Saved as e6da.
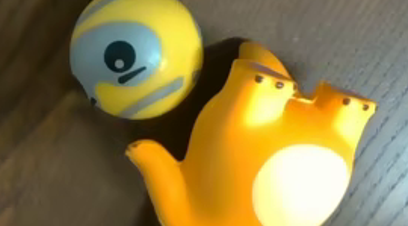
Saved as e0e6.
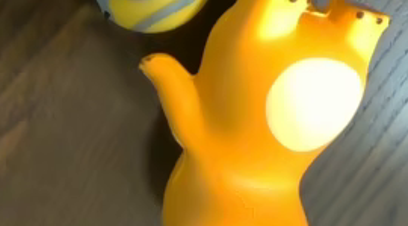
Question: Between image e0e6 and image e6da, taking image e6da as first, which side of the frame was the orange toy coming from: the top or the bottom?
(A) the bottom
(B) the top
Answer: (A) the bottom

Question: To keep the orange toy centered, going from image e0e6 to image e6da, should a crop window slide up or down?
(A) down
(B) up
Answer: (A) down

